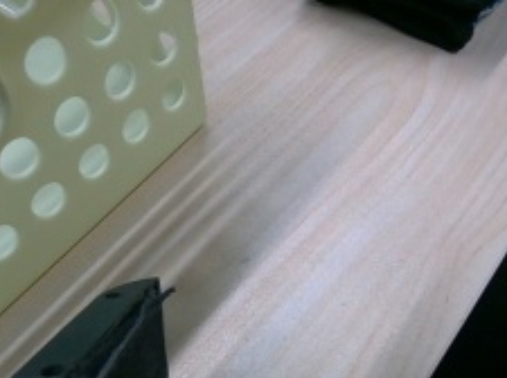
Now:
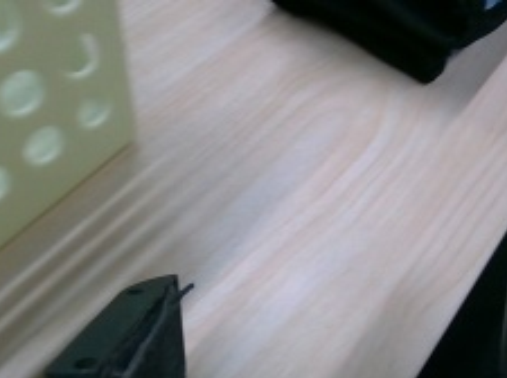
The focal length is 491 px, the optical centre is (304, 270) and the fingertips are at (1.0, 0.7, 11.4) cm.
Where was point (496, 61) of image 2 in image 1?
out of view
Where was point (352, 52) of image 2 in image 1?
[390, 33]
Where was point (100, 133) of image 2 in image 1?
[179, 115]
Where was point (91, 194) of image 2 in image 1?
[172, 171]
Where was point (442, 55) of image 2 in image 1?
[470, 21]
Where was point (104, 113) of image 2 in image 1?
[181, 98]
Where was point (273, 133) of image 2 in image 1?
[327, 108]
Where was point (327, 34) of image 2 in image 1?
[364, 20]
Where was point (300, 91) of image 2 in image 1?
[348, 69]
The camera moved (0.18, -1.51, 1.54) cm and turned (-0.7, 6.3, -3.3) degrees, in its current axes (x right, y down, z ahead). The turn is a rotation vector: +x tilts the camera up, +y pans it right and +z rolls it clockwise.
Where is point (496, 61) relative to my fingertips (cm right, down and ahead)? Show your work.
Same point in image 1: out of view, so can't triangulate
Estimated depth ≈ 18.4 cm
Right of the camera = (x - centre x) · depth / focal length = (496 - 304) · 18.4 / 491 = 7.2 cm
Down from the camera = (y - centre y) · depth / focal length = (61 - 270) · 18.4 / 491 = -7.8 cm
From the fingertips = (right, down, depth) - fingertips = (7.2, -7.8, 18.4) - (1.0, 0.7, 11.4) = (6.2, -8.5, 7.0) cm
Between the fingers? no
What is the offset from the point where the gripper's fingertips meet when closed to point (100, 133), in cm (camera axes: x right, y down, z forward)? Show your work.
Same point in image 1: (179, 115)
Lens distortion: small
Corrected for the turn = (179, 115) rotated by (0.7, -6.3, 3.3) degrees = (129, 94)
Parallax in y = 94 - 133 = -39 px
Pixels from centre = 94 - 270 = -176 px
Depth = (focal length · move down - pixels from centre · move ahead) / parallax = (491 · (-1.51) - (-176) · 1.54) / (-39) = (-741.41 - (-271.04)) / (-39) = -470.37 / (-39) = 12.1 cm
Right of the camera = (x - centre x) · depth / focal length = (100 - 304) · 12.1 / 491 = -5.0 cm
Down from the camera = (y - centre y) · depth / focal length = (133 - 270) · 12.1 / 491 = -3.4 cm
From the fingertips = (right, down, depth) - fingertips = (-5.0, -3.4, 12.1) - (1.0, 0.7, 11.4) = (-6.0, -4.1, 0.7) cm
Between the fingers? no
